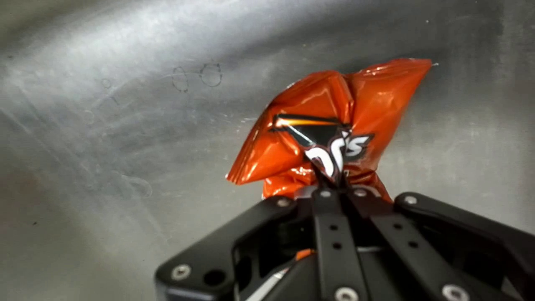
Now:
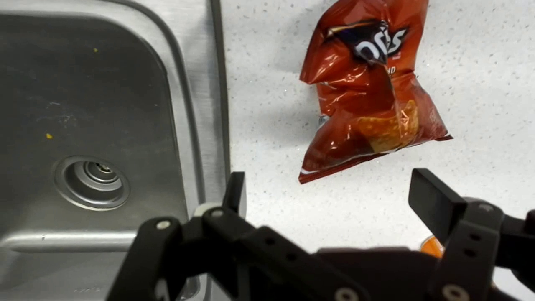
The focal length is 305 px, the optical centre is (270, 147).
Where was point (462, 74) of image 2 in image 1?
out of view
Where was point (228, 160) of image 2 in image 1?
out of view
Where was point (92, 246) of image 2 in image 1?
out of view
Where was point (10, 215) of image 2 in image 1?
out of view
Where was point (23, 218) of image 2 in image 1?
out of view
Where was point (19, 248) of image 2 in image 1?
out of view
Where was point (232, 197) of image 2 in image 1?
on the gripper
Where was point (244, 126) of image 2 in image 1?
out of view
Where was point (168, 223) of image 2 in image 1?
on the gripper
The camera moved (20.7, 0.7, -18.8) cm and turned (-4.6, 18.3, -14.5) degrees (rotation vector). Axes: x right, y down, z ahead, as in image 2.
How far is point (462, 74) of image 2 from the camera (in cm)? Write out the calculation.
Match in image 1: out of view, so can't triangulate
Depth ≈ 26.9 cm
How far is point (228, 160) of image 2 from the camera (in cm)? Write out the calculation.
Match in image 1: out of view, so can't triangulate
Depth ≈ 31.0 cm
